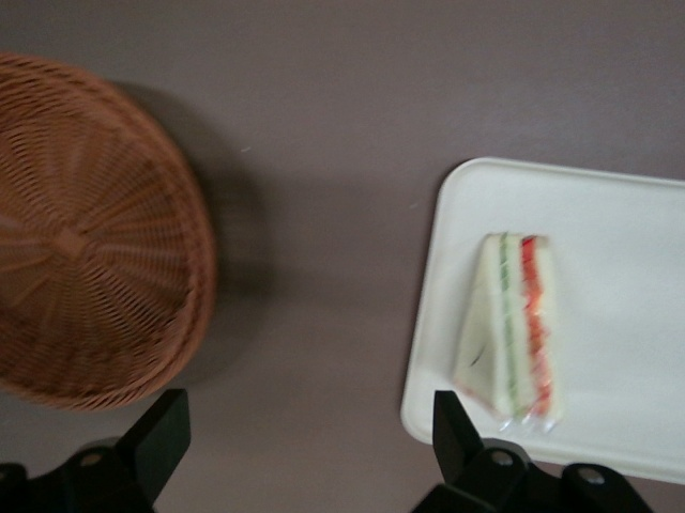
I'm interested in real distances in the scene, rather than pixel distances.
1. Pixel x=108, y=72 from pixel x=390, y=195, distance? Roughly is fine. Use a full sentence.
The real-world distance between pixel x=108, y=72 and pixel x=390, y=195 is approximately 255 millimetres.
2. How far away from the viewer does pixel x=108, y=72 sit? Roughly is fine. Use a full sentence.
As far as I can tell, pixel x=108, y=72 is 342 millimetres from the camera.
3. am i right that pixel x=191, y=407 is further from camera than pixel x=341, y=139
yep
4. Along the viewing direction, how far away is pixel x=390, y=195? Roughly is fine. Use a full sentence.
The distance from the camera to pixel x=390, y=195 is 346 millimetres.
